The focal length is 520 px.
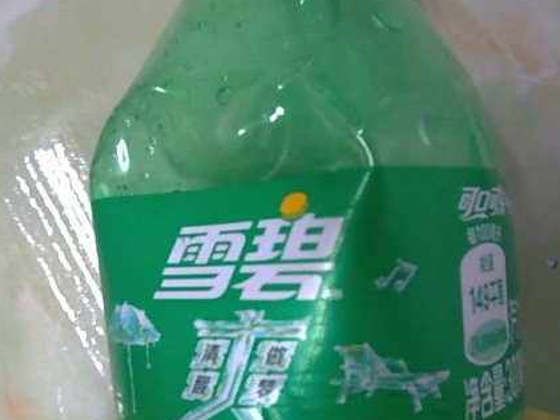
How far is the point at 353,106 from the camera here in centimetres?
7.1

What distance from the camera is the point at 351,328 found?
0.064m

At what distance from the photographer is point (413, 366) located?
6.5 centimetres

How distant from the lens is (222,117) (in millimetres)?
72

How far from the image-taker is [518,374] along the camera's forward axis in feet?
0.251

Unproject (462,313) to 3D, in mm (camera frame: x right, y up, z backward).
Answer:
(25, -14, -69)

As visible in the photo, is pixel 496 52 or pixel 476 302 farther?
pixel 496 52

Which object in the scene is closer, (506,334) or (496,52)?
(506,334)

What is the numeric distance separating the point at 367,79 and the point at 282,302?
34mm

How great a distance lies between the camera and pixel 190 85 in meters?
0.076

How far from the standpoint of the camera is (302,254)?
2.56 inches

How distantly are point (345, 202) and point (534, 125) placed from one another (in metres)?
0.069

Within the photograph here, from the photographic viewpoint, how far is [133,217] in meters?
0.072

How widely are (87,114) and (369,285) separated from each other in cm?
7.9

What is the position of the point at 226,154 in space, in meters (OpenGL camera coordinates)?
(-0.007, 0.007, -0.070)

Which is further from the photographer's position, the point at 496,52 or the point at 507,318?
the point at 496,52

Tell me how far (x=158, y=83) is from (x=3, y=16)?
0.060m
